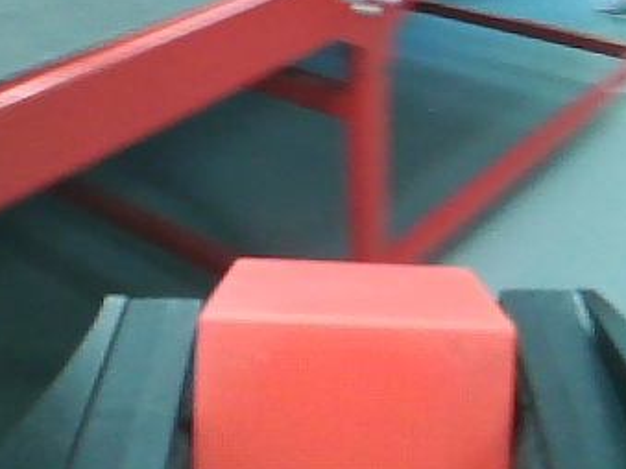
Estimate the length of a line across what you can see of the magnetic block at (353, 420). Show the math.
True size: about 3.4 cm
Opposite edges: (194, 420), (510, 420)
Size in pixels = 510 - 194 = 316 px
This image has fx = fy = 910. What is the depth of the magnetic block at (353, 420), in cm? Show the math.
Distance = focal length * true size / size in pixels = 910 * 3.4 / 316 = 9.8 cm
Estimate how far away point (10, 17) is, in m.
0.965
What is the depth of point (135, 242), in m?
1.883
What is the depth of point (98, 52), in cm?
88.5
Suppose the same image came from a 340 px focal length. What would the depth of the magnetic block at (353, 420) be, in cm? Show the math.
Distance = focal length * true size / size in pixels = 340 * 3.4 / 316 = 3.7 cm
